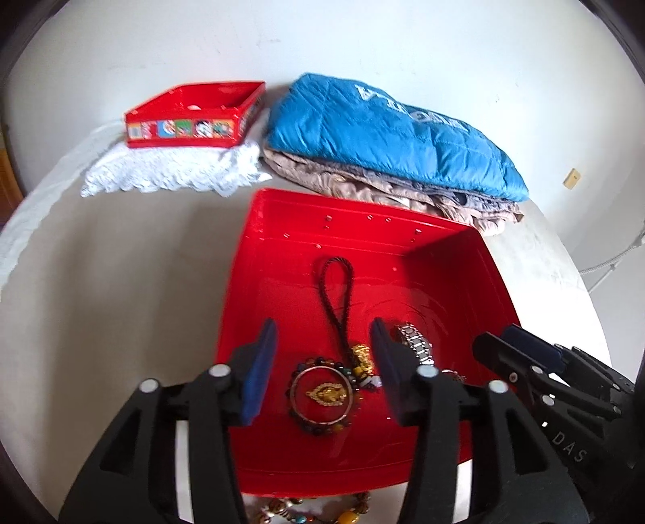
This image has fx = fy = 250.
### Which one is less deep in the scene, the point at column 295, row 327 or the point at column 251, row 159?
point at column 295, row 327

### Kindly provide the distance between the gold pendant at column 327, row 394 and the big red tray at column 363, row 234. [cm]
16.8

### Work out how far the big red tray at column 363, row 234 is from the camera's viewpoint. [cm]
26.8

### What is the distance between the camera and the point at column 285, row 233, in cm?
26.2

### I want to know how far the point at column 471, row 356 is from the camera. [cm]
22.3

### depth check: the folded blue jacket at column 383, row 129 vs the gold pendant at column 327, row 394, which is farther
folded blue jacket

